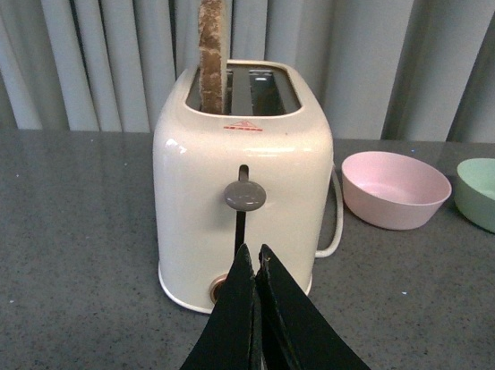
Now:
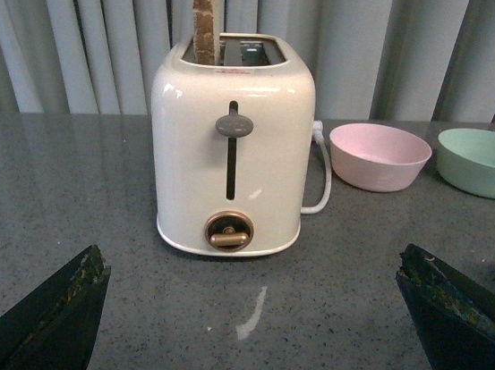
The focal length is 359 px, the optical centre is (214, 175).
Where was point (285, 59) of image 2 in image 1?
[298, 103]
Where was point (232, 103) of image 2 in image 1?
[242, 166]
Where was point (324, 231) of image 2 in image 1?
[337, 278]
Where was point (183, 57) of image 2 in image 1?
[187, 99]
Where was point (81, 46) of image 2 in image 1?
[80, 62]
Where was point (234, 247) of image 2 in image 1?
hidden
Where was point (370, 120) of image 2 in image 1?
[383, 141]
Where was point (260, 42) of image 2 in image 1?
[270, 71]
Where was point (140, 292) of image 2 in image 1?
[140, 356]
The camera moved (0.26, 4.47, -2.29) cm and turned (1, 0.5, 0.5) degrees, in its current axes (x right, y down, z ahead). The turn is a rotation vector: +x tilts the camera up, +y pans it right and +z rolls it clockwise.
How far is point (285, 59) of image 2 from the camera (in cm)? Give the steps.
In image 1: (298, 103)
Lens distortion: small
With the camera's turn undone = (298, 103) rotated by (-1, -0.5, -0.5) degrees = (294, 109)
Disparity in y = 109 - 59 = 50 px
Pixels from centre = 109 - 175 = -66 px
Depth = (focal length * move down - pixels from centre * move ahead) / disparity = (359 * 4.47 - (-66) * (-2.29)) / 50 = (1604.73 - 151.14) / 50 = 1453.59 / 50 = 29.1 cm
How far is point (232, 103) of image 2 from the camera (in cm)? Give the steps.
In image 1: (242, 166)
Lens distortion: small
With the camera's turn undone = (242, 166) rotated by (-1, -0.5, -0.5) degrees = (239, 172)
Disparity in y = 172 - 103 = 69 px
Pixels from centre = 172 - 175 = -3 px
Depth = (focal length * move down - pixels from centre * move ahead) / disparity = (359 * 4.47 - (-3) * (-2.29)) / 69 = (1604.73 - 6.87) / 69 = 1597.86 / 69 = 23.2 cm
